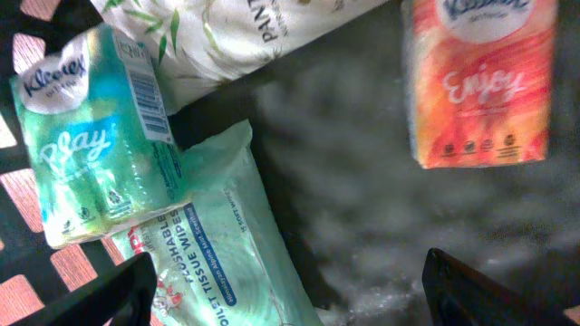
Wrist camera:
Told to pick the object farther left in the photo, which should the robot choose: the teal pouch near <105, 163> or the orange pack near <480, 46>?
The teal pouch
Does nudging the orange pack near <480, 46> toward the left edge of the picture mean closing in on the teal pouch near <105, 163> sideways?
Yes
If rows were numbered upward starting from the bottom edge, which of the orange pack near <480, 46> or the teal pouch near <105, 163> would be in a higher-numbered row?
The orange pack
